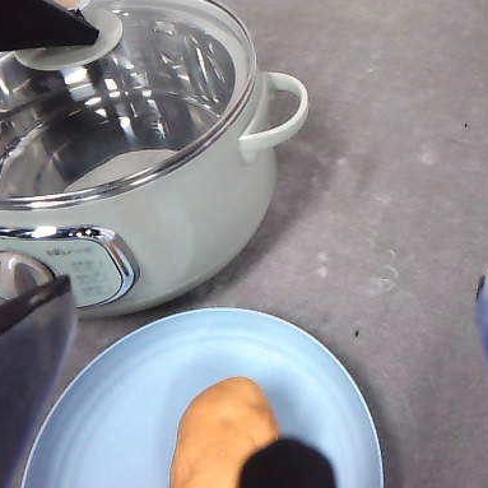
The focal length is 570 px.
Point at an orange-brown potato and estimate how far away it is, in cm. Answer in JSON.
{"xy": [229, 423], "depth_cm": 30.0}
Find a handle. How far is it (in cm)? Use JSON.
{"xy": [251, 143], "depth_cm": 36.6}
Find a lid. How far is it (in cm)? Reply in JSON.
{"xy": [40, 128], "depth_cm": 47.4}
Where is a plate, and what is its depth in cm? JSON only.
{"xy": [107, 436], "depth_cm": 35.3}
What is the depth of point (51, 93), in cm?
47.1
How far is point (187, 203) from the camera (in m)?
0.350
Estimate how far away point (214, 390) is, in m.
0.318
